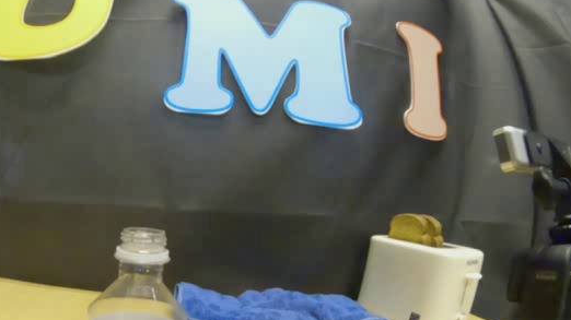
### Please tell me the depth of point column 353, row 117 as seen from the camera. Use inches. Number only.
27.0

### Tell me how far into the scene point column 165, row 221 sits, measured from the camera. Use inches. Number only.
21.6

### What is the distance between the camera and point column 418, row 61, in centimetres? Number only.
75.3

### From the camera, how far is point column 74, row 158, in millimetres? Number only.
509

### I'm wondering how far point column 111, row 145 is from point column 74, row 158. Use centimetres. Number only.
6.9

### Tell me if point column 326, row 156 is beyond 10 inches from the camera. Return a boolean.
true

